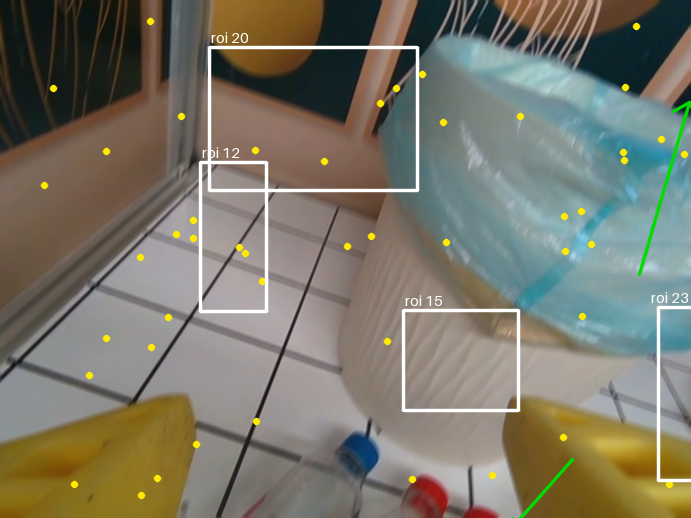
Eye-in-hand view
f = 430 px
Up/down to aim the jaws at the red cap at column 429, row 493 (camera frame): down
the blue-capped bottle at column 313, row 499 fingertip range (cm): 27
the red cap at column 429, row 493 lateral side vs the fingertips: right
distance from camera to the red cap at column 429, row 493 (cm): 32
